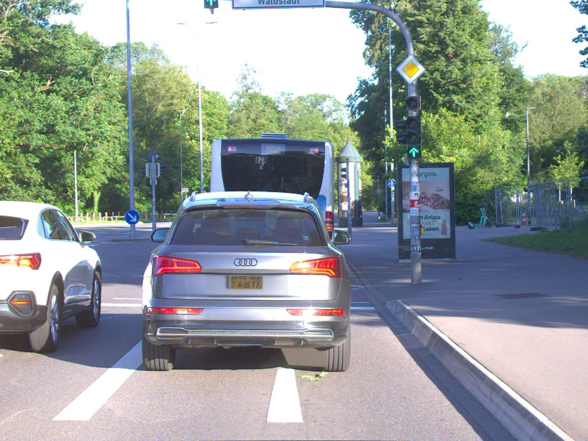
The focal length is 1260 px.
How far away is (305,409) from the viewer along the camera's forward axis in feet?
31.0

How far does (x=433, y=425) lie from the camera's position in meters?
8.76

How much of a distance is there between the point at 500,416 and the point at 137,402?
2.75 m

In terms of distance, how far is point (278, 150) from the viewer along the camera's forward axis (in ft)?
82.0

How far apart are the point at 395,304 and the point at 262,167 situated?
6.25 metres

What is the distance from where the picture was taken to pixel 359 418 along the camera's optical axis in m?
9.08

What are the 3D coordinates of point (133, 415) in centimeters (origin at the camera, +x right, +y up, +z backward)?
(-117, -141, -916)

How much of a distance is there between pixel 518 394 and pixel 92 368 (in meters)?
4.33

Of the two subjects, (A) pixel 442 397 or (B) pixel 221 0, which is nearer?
(A) pixel 442 397

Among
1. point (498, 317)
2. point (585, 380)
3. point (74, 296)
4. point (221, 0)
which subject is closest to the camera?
point (585, 380)

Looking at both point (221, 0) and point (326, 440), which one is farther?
point (221, 0)

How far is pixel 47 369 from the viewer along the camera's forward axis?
1155 cm

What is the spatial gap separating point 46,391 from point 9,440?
2.08 metres

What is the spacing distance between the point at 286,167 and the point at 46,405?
15632 mm

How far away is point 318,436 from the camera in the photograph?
8.30 metres

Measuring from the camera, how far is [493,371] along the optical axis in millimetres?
10421

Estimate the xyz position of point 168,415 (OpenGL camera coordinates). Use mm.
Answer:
(-912, -1415, -9183)

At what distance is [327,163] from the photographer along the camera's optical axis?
2427cm

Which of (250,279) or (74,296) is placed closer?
(250,279)

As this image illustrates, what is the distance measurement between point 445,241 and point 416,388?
20.3m

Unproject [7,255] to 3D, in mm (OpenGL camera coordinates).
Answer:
(-2762, -335, -12156)

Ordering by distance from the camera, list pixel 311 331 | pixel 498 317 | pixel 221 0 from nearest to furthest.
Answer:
1. pixel 311 331
2. pixel 498 317
3. pixel 221 0

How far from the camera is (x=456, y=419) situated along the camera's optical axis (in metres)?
9.12
